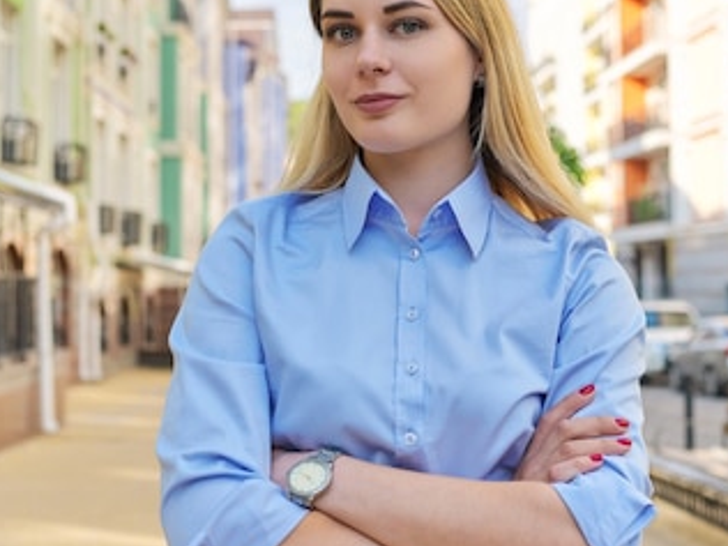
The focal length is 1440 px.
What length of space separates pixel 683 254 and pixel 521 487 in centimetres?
4219

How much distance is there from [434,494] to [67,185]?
24522 mm

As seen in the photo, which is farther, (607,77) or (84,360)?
(607,77)

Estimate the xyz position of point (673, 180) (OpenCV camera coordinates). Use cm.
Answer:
(936, -278, 4347)

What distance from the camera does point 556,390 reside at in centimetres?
202

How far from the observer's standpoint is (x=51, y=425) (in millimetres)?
18030

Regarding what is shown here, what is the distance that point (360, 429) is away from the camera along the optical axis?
196cm

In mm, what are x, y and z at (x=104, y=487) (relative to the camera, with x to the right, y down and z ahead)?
(-2213, 1826, 12460)

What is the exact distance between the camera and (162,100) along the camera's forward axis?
1603 inches

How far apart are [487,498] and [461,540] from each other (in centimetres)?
6

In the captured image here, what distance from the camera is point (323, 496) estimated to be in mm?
1915

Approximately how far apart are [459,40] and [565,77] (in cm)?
5528

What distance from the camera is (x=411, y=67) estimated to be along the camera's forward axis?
6.55 feet

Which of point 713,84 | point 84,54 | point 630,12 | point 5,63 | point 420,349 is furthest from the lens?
point 630,12

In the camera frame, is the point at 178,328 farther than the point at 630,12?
No

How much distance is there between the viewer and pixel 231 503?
1.91 meters

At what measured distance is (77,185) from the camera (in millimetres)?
26604

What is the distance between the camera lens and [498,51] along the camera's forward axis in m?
2.09

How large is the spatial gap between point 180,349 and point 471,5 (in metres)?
0.64

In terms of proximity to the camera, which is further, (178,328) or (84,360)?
(84,360)

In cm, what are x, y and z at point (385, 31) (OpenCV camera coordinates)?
(3, -34, 201)

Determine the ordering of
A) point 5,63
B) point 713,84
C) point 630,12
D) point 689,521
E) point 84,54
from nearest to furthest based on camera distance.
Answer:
1. point 689,521
2. point 5,63
3. point 84,54
4. point 713,84
5. point 630,12

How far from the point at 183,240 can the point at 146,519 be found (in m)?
34.5
